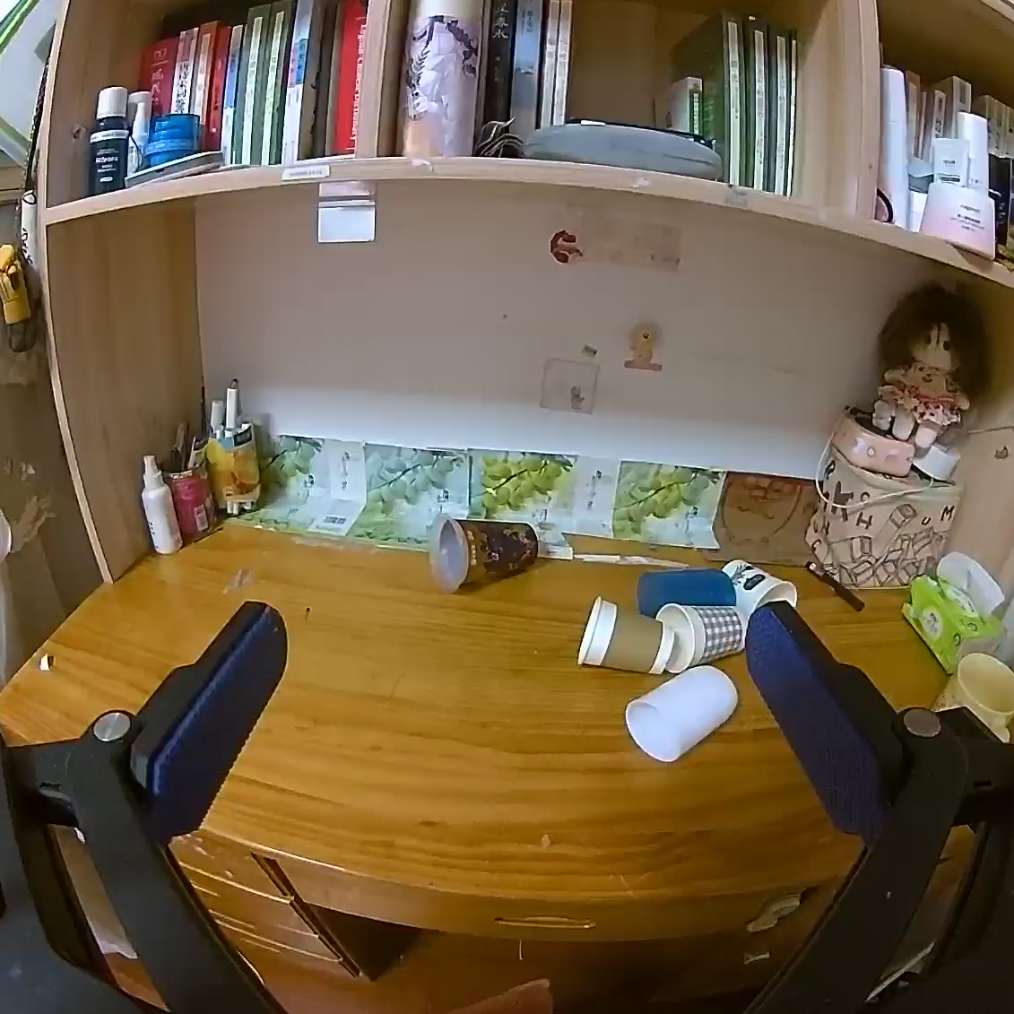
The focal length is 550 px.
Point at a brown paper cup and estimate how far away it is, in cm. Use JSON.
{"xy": [472, 554], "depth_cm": 59.9}
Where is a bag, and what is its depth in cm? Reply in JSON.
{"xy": [875, 530], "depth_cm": 60.7}
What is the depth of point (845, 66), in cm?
31.3
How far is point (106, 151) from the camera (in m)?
0.41
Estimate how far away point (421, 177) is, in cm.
36.2
